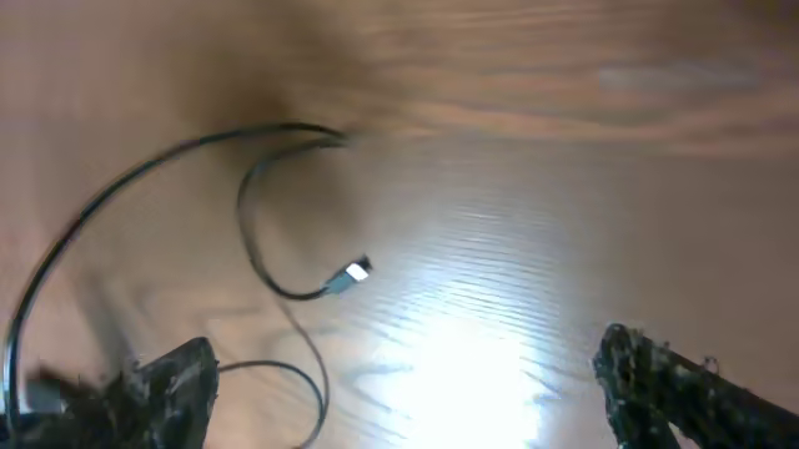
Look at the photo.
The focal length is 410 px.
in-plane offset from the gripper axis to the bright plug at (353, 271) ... Left by 38 mm, down by 114 mm
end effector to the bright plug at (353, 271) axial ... 232 mm
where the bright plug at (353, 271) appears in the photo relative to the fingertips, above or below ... Above
